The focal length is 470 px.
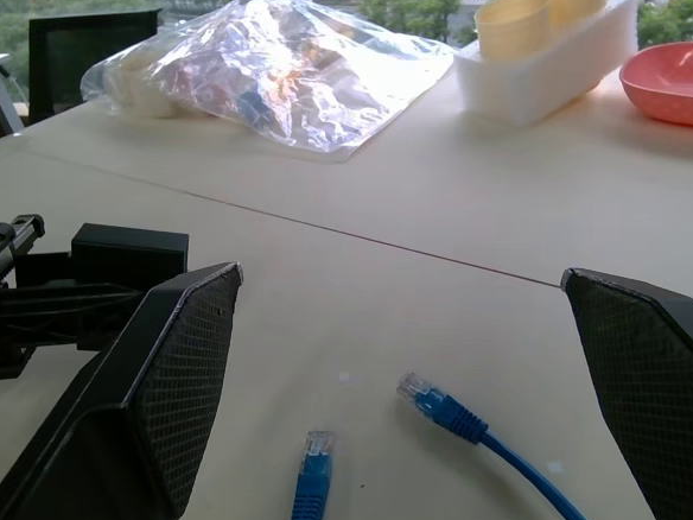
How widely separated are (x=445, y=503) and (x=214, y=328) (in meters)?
0.128

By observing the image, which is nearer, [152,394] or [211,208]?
[152,394]

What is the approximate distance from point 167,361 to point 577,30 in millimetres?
434

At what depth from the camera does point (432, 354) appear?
222 mm

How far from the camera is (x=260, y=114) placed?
1.511ft

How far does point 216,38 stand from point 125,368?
50.8 cm

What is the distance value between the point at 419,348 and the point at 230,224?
7.27 inches

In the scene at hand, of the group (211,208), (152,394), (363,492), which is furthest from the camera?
(211,208)

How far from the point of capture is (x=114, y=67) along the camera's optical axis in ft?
1.776

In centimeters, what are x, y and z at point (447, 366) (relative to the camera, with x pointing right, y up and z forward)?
(4.6, -4.8, 21.5)

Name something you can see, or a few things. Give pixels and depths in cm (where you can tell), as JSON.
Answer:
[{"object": "table", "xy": [369, 319]}, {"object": "box", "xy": [132, 257], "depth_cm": 19.7}]

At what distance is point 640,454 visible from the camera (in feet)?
0.247

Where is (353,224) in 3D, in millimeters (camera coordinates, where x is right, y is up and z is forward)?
(4, 24, 327)

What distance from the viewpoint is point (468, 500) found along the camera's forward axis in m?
0.167

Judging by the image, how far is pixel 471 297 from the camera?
9.81 inches

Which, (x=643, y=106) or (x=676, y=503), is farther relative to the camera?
(x=643, y=106)

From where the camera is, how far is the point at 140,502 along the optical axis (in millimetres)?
63

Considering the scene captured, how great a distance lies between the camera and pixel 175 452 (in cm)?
6.6
